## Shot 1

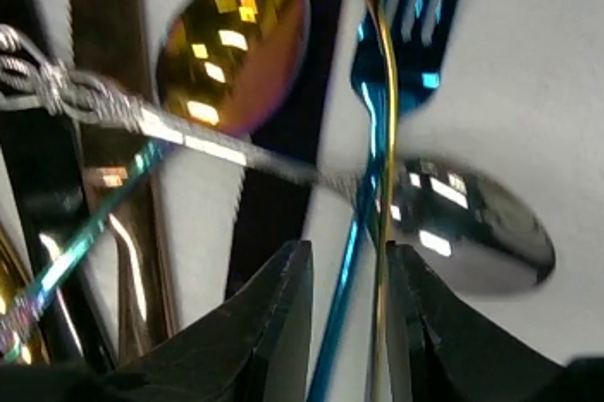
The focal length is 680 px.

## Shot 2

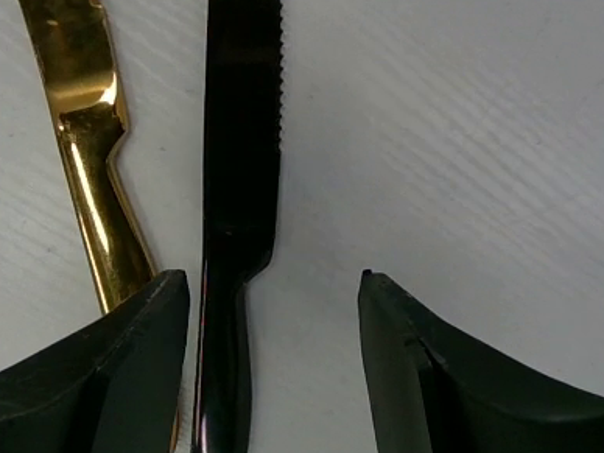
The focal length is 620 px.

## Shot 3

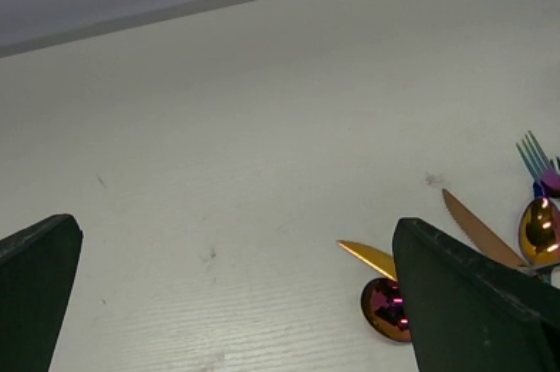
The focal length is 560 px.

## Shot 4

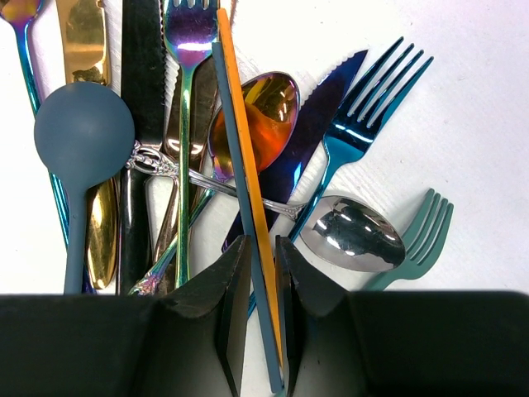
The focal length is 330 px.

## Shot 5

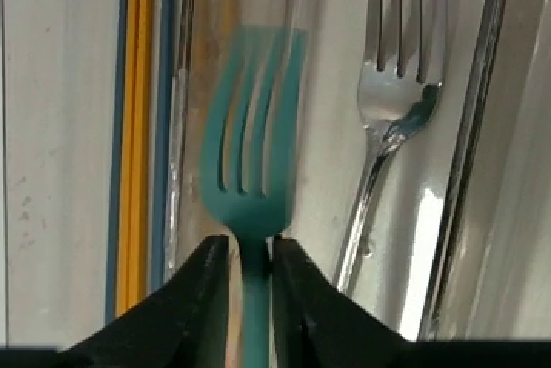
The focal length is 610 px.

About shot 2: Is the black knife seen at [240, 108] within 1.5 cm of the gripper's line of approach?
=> No.
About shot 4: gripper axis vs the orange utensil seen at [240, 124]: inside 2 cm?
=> No.
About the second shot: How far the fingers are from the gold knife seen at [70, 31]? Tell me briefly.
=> About 7.8 cm.
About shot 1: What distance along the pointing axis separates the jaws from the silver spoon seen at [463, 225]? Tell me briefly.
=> 2.3 cm ahead.
